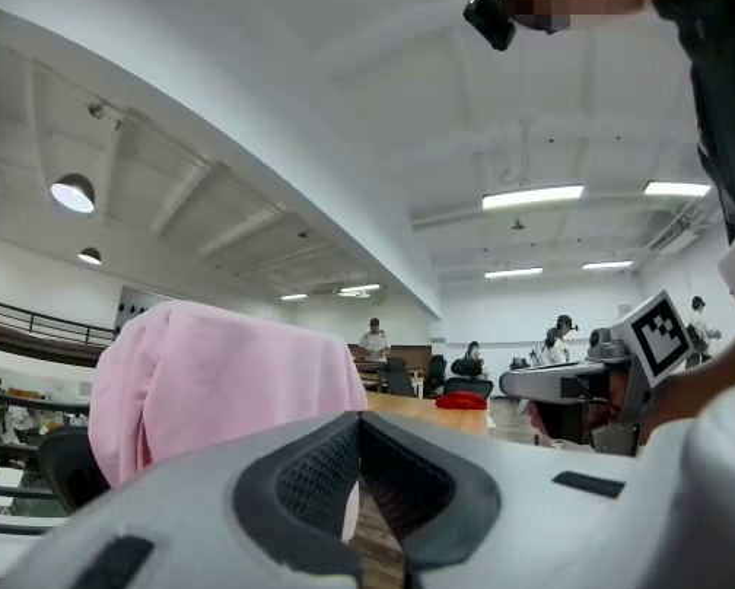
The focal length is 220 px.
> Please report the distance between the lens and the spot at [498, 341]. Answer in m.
roughly 5.725m
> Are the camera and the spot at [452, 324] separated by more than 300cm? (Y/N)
Y
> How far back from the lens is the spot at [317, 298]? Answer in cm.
roughly 831.8cm
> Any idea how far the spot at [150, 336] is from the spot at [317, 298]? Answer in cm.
roughly 833.8cm
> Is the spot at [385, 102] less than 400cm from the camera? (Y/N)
Y
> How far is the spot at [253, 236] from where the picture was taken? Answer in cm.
roughly 506.0cm
